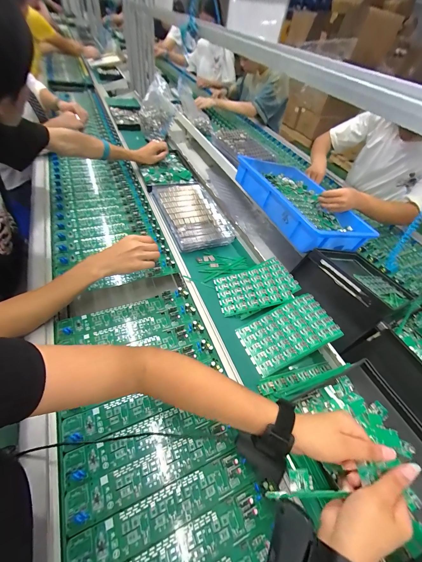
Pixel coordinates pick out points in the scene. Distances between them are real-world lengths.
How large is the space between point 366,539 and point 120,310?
491 millimetres

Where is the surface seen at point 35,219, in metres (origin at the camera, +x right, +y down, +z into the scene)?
(-0.479, -0.168, 0.640)

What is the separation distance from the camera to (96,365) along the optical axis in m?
0.270

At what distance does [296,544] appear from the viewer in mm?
238

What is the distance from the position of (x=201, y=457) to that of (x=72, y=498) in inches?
7.21

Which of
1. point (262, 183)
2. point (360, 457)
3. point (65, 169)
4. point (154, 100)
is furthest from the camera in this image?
point (154, 100)

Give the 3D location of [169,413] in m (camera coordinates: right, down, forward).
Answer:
(-0.072, 0.228, 0.402)

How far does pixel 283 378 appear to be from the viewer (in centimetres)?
45.0

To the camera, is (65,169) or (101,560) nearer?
(101,560)

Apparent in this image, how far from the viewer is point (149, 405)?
406mm

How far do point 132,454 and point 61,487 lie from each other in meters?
0.096

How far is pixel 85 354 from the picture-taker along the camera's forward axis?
0.268 meters

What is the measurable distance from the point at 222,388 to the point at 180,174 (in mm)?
799

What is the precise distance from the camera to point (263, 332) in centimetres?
49.8

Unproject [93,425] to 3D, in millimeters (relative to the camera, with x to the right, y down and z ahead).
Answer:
(-189, 234, 378)

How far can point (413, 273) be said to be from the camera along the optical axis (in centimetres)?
72.1

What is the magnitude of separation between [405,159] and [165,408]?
109.7 cm

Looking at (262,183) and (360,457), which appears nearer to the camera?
(360,457)

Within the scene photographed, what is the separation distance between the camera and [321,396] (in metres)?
0.412

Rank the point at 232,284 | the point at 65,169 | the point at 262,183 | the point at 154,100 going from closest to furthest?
the point at 232,284 < the point at 262,183 < the point at 65,169 < the point at 154,100

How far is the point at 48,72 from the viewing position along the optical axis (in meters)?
1.749

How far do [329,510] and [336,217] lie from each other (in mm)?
765
